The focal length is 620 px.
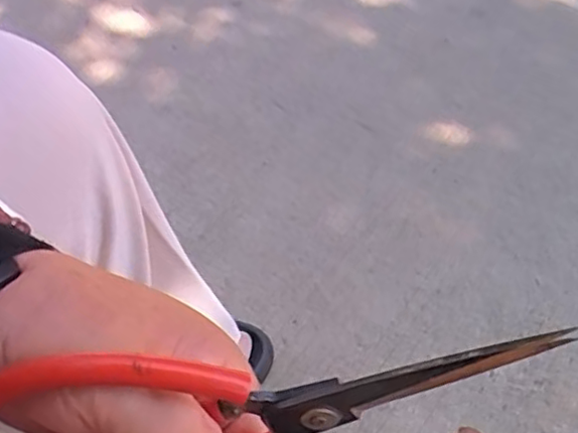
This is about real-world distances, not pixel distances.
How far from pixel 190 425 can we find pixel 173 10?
119.8cm

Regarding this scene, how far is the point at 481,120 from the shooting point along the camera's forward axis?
3.626 feet

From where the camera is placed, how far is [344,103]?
3.694 feet

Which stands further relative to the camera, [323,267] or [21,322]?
[323,267]

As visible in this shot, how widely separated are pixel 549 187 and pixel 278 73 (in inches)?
20.32

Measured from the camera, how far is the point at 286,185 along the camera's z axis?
3.250ft

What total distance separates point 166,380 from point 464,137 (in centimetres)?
97.3

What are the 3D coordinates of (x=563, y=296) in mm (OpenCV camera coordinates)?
(391, 113, 853)

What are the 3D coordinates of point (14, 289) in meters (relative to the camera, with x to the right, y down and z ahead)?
(-0.087, 0.024, 0.204)

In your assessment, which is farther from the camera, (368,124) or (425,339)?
(368,124)

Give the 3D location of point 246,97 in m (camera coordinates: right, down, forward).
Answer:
(-0.073, -0.207, 1.120)

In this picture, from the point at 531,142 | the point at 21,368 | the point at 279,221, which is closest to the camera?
the point at 21,368

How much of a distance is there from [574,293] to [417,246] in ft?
0.768

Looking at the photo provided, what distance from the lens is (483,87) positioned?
1.164m

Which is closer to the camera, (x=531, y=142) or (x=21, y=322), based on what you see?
(x=21, y=322)

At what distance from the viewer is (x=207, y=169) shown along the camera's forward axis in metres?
1.014

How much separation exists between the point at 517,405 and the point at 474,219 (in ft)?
1.000

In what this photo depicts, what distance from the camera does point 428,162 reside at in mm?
1030

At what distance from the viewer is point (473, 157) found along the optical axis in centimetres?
103.0

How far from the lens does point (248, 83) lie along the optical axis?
1139mm

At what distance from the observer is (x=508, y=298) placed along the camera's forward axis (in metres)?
0.847

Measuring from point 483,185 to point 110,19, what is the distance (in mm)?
780

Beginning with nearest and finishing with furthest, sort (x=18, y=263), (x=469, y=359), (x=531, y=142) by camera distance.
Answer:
(x=469, y=359)
(x=18, y=263)
(x=531, y=142)
